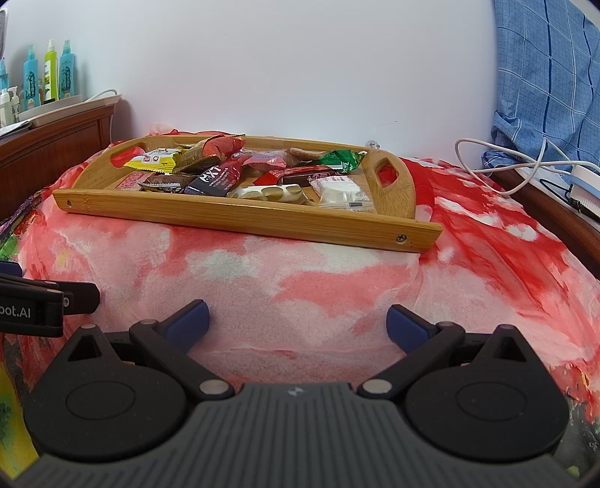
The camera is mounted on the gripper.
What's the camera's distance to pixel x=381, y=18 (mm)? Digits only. 444
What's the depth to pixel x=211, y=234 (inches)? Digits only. 8.1
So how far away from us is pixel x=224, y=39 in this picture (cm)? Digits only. 49.3
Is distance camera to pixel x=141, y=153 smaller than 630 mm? Yep.
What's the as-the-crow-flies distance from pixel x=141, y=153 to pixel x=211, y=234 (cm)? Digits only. 24.4
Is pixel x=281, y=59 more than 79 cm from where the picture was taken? Nope.
